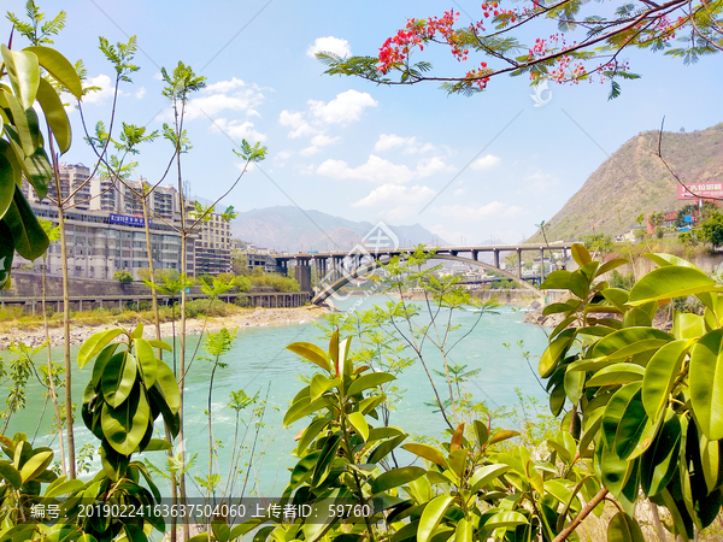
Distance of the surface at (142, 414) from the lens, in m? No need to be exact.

2.88 meters or so.

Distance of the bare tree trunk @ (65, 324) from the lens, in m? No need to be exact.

3.42 meters or so.

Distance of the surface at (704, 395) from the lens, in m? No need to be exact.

2.61 meters or so.

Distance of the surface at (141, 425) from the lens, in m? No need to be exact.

2.87 meters or so.

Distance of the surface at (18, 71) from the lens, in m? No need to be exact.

2.73 meters or so.

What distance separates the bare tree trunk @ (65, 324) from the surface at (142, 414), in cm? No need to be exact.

It comes to 110 centimeters.

